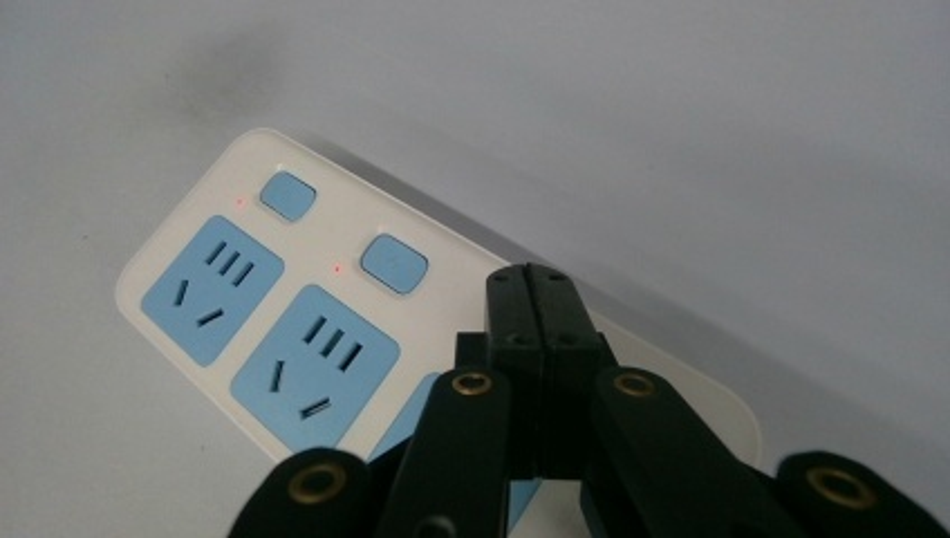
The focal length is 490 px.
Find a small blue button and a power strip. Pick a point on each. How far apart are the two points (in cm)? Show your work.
Small blue button: at (287, 196), depth ≈ 13.9 cm
Power strip: at (301, 290), depth ≈ 12.7 cm
Gap across the image ≈ 2.8 cm
Depth gap = 13.9 - 12.7 = 1.2 cm
Total distance = sqrt(gap across the image^2 + depth gap^2) = sqrt(2.8^2 + 1.2^2) = 3.0 cm
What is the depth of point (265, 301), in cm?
12.8
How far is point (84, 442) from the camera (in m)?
0.159
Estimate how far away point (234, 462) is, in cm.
14.4
